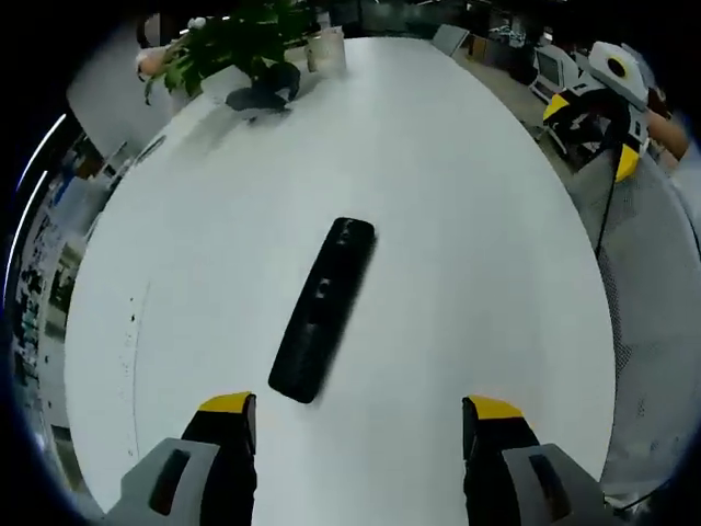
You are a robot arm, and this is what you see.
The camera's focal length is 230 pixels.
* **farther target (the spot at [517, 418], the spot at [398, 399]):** the spot at [398, 399]
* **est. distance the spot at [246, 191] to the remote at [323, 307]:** 0.192 meters
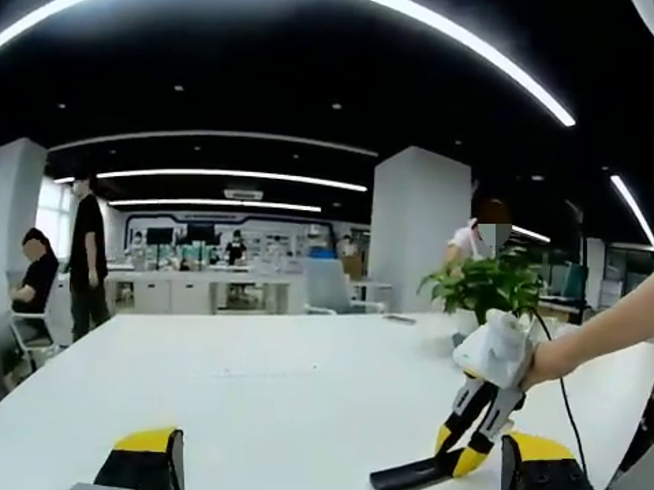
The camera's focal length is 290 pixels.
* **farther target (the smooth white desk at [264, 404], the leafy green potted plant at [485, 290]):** the leafy green potted plant
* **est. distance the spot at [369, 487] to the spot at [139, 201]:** 5.578 meters
